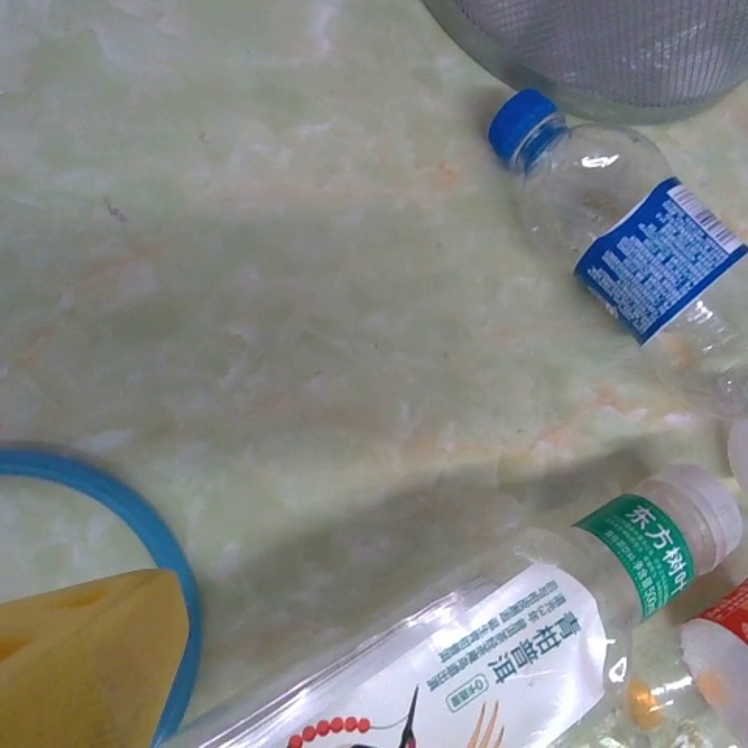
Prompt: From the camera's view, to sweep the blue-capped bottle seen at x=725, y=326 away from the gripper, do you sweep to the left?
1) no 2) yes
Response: 1

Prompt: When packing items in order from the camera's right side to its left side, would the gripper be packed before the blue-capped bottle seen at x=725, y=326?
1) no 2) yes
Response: 1

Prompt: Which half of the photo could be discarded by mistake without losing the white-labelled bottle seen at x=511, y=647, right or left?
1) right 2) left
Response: 2

